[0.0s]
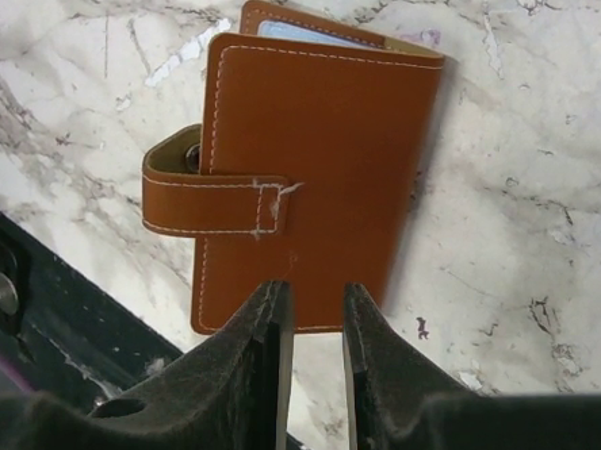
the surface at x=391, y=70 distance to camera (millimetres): 177
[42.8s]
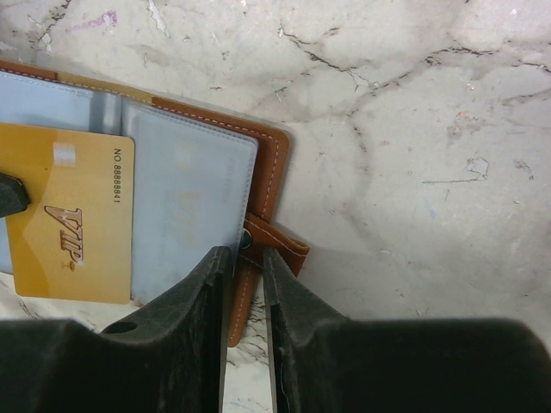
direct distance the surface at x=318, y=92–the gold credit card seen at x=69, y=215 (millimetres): 118
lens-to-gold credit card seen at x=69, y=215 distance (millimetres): 160
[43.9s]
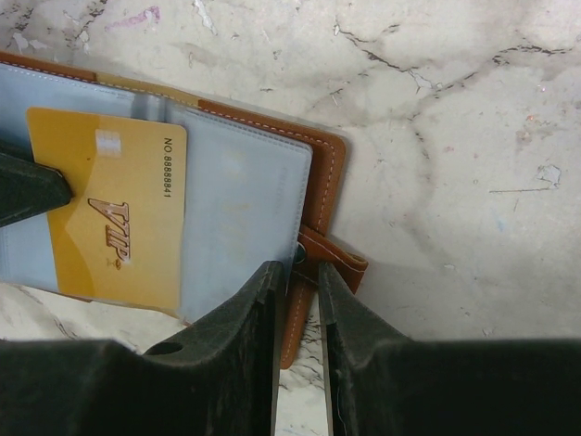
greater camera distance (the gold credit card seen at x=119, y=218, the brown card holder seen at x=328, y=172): gold credit card
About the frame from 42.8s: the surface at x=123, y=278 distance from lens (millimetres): 172
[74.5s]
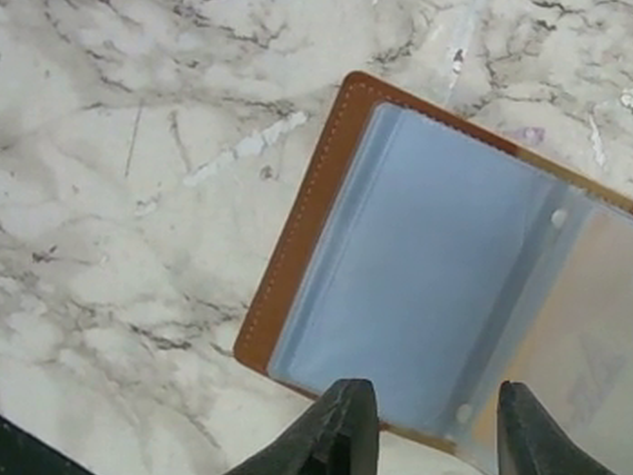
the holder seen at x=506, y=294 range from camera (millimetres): 245
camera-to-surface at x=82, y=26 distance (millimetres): 354
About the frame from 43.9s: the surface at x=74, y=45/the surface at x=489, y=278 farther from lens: surface at x=74, y=45
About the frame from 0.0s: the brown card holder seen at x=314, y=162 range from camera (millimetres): 186
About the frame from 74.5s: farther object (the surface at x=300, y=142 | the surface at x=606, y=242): surface at x=300, y=142
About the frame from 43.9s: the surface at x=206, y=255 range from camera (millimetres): 166
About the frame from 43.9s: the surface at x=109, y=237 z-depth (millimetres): 169
